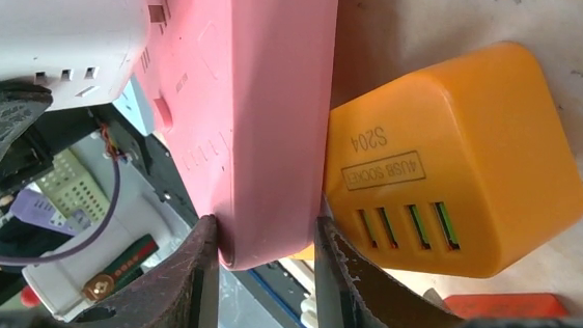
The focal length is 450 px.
Question: If the gripper's shell got scuffed by the orange USB charger, which side, right or left in the camera's view, would the scuff most likely be on?
Answer: right

Question: In a 1x2 grid whose cells are indexed by increasing x, which cell contains the orange USB charger, column 1 or column 0?
Answer: column 1

